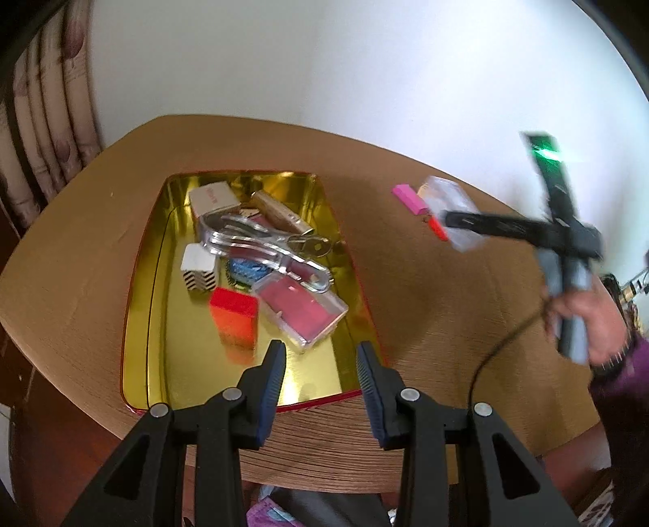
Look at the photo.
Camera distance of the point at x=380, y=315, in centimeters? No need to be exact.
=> 26 centimeters from the camera.
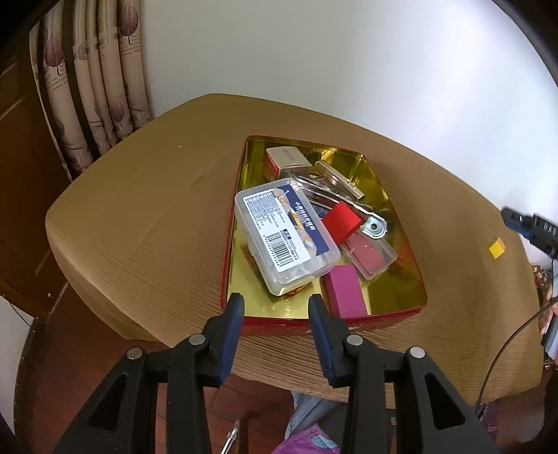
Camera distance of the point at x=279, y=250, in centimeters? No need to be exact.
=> 18 centimeters from the camera.
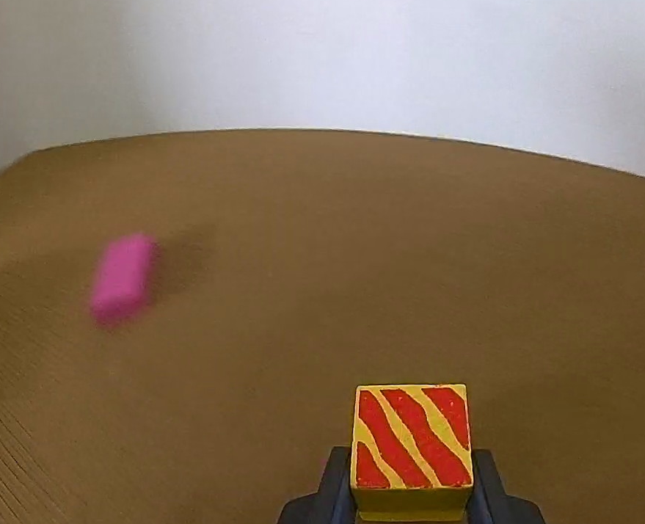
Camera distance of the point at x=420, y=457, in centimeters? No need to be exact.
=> 9 centimeters from the camera.
